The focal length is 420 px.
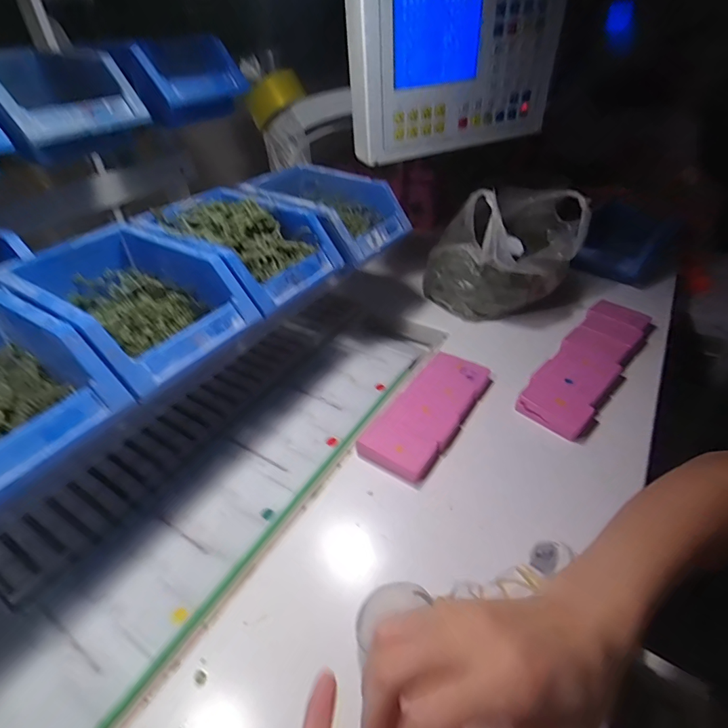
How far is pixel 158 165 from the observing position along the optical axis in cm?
64.8

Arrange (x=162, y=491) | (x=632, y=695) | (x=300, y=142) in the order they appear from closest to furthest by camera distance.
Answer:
(x=632, y=695) → (x=162, y=491) → (x=300, y=142)

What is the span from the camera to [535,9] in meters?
0.468

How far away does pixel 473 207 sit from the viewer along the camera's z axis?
1.778 ft

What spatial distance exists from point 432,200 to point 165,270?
0.606 m

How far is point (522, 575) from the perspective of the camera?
0.297 m

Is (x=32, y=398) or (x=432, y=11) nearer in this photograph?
(x=32, y=398)

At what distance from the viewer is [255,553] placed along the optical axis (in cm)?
35.2

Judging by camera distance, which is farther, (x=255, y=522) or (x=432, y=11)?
(x=432, y=11)

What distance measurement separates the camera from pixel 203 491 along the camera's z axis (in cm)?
39.0

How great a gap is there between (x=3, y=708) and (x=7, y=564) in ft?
0.391

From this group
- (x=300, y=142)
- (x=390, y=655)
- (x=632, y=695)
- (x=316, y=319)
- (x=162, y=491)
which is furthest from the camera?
(x=300, y=142)

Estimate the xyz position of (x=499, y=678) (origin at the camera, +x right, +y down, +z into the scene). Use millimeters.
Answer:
(52, 120, 161)

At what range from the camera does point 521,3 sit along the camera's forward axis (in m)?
0.462

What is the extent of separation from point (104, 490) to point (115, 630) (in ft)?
0.478

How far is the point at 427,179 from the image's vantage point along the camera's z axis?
0.818 meters

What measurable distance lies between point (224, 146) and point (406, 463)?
821mm

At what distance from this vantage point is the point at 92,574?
337 millimetres

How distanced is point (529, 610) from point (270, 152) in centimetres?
72.4

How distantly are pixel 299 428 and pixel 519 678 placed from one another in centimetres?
31.6

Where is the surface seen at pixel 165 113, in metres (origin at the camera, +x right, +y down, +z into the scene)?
(-0.224, -0.283, 0.476)

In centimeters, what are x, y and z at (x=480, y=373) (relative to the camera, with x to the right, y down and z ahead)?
(13.6, 1.1, 49.1)

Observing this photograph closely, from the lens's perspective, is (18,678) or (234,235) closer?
(18,678)
